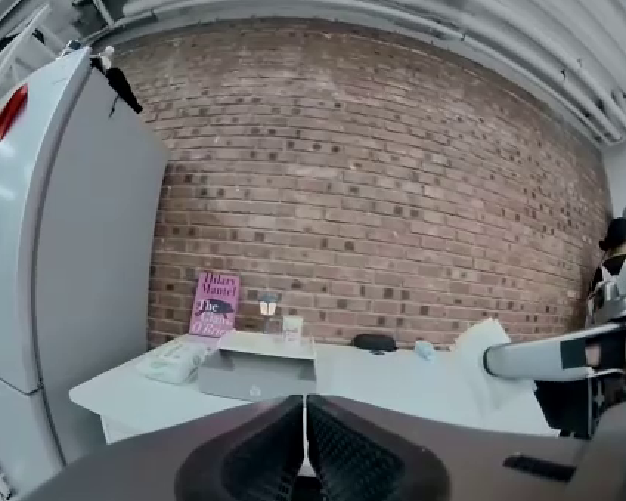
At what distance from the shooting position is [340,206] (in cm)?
92.2

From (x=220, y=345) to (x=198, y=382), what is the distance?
0.115 meters

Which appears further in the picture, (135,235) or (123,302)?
(135,235)

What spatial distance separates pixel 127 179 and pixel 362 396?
944mm

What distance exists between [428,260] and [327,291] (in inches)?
18.53

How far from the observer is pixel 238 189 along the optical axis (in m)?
0.901

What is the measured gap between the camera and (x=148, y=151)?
0.692 meters

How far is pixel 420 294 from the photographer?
2.953 feet

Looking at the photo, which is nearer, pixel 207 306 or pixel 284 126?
pixel 207 306

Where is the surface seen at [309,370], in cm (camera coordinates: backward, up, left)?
(-46.9, -27.7, 0.7)

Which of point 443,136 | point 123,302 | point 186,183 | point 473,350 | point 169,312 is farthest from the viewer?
point 443,136

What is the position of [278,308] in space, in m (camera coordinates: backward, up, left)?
(-0.851, -0.226, 0.137)

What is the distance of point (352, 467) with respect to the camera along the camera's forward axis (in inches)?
2.33

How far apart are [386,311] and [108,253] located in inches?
40.33

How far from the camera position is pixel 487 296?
93.1 cm

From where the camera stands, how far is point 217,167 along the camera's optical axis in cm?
90.9

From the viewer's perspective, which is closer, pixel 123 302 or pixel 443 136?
pixel 123 302

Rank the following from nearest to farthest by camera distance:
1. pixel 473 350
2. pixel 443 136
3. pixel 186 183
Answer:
pixel 473 350 → pixel 186 183 → pixel 443 136

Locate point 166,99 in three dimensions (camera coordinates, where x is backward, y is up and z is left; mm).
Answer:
(-944, 814, 737)

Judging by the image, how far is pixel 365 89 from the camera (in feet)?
3.335

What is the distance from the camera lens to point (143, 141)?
656 millimetres

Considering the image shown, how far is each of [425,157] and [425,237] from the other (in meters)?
0.388

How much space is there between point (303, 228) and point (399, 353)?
628mm
